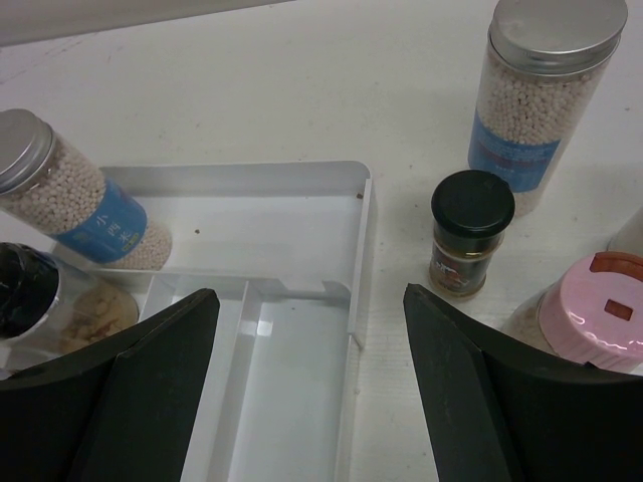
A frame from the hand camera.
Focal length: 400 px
In this wrist-cam shot, is the small black-capped bottle at (470, 236) on the left or the right side of the fingers? Answer in JSON.
Answer: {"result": "right"}
In this wrist-cam shot, is the pink-capped jar at (603, 311) right of the fingers? Answer in JSON.
Answer: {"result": true}
Is the small black-capped bottle at (470, 236) beyond where the jaws end up after a 2 centimeters advance along their pointing direction? Answer in JSON.
Answer: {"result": true}
